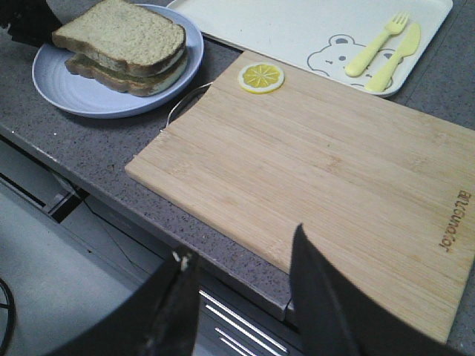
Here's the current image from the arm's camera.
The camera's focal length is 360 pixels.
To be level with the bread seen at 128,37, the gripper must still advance 39.5 cm.
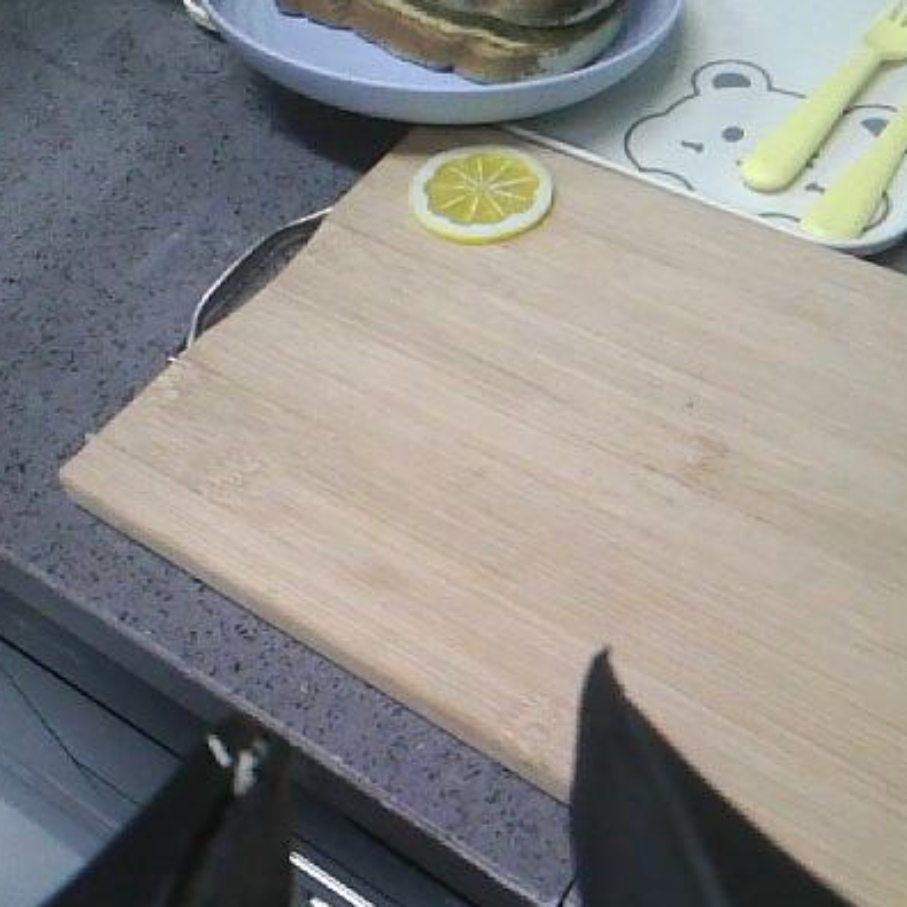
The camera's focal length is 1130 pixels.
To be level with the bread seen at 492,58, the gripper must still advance 42.2 cm.
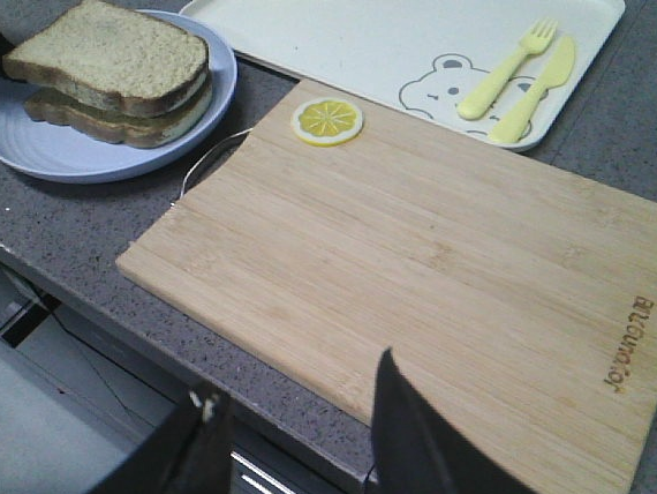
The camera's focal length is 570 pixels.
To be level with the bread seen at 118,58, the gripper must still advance 39.5 cm.
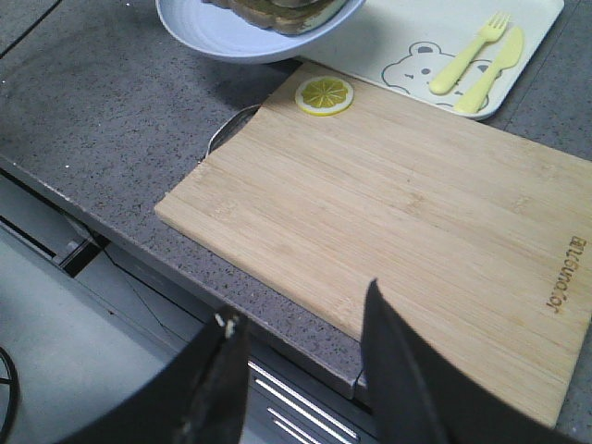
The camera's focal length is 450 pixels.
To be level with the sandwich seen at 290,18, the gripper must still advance 39.8 cm.
